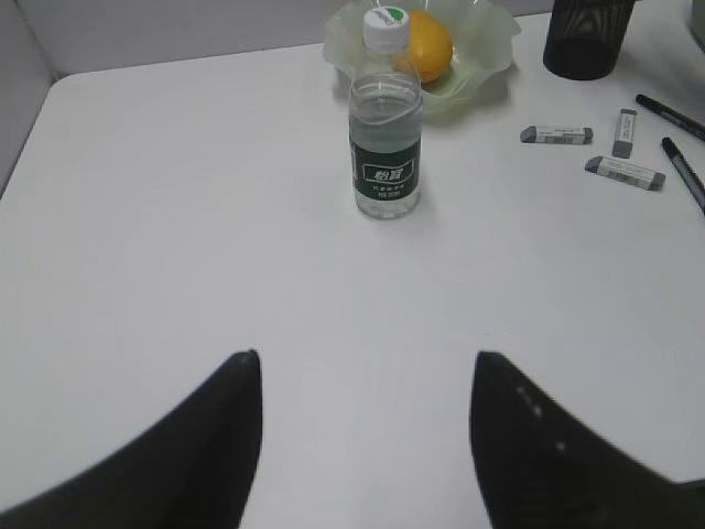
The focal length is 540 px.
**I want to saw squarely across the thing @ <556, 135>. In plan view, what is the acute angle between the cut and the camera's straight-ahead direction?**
Approx. 8 deg.

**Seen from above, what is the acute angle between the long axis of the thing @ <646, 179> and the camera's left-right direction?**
Approx. 32 deg.

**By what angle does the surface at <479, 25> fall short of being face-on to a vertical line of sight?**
Approx. 64 deg.

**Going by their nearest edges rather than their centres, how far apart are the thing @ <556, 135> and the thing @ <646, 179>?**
Approx. 0.030 meters.

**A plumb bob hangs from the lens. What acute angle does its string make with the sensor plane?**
Approx. 51 deg.

